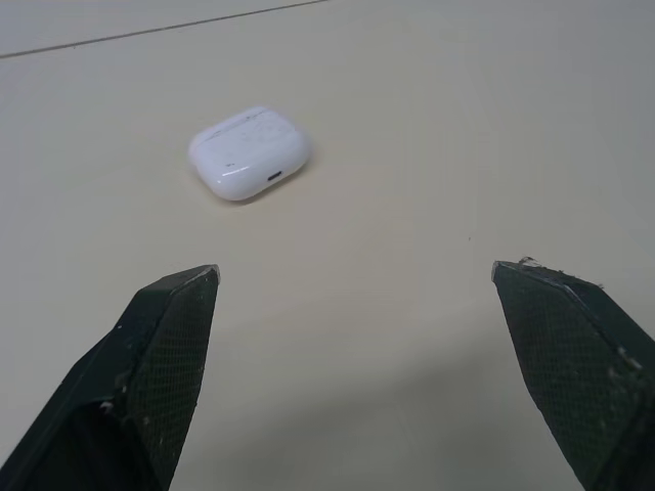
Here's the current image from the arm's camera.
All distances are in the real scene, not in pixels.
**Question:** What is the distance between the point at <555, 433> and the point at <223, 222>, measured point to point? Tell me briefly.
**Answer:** About 139 mm apart.

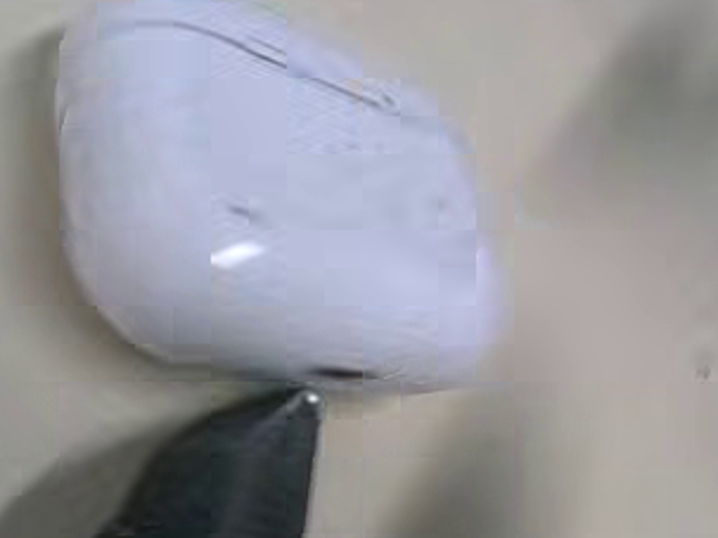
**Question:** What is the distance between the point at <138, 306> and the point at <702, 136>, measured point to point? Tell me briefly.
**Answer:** About 178 mm apart.

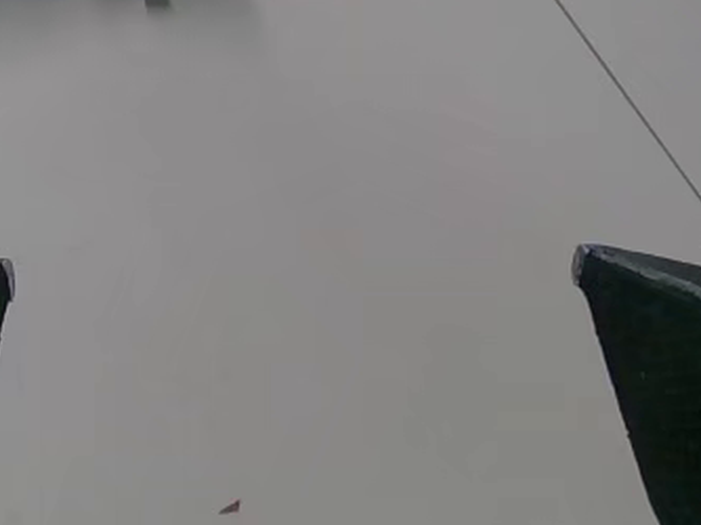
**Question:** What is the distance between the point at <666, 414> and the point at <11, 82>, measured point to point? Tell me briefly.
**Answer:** About 352 mm apart.

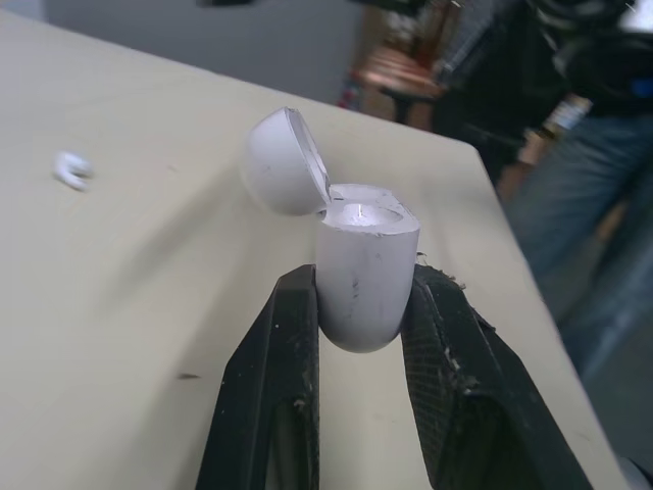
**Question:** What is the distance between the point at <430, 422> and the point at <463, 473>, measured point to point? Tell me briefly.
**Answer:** About 9 mm apart.

